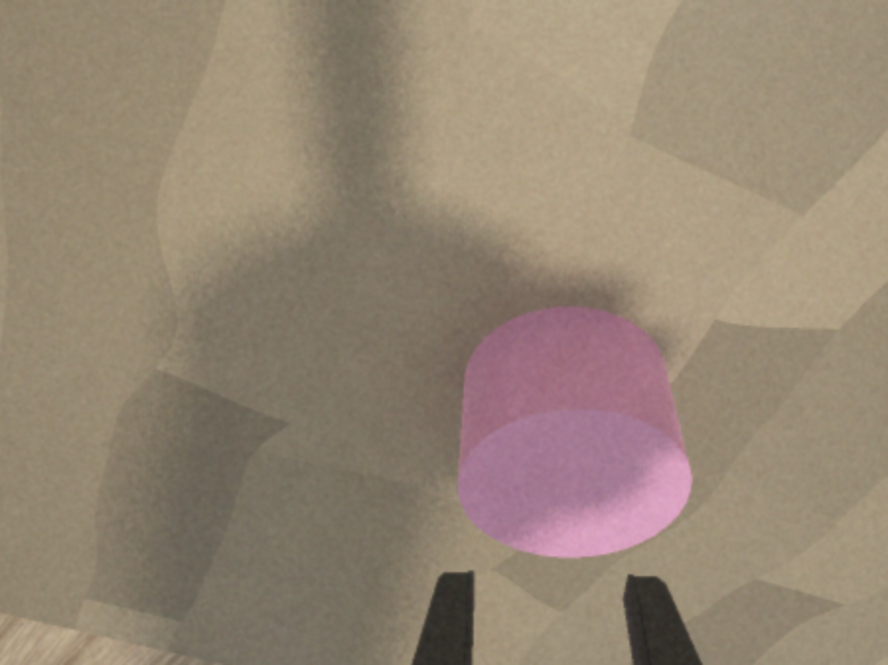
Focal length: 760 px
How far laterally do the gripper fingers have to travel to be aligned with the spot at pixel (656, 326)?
right by 31 mm

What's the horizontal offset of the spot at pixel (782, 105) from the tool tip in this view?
right by 47 mm

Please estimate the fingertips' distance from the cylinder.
about 51 mm

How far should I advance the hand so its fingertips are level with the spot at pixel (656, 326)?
about 81 mm

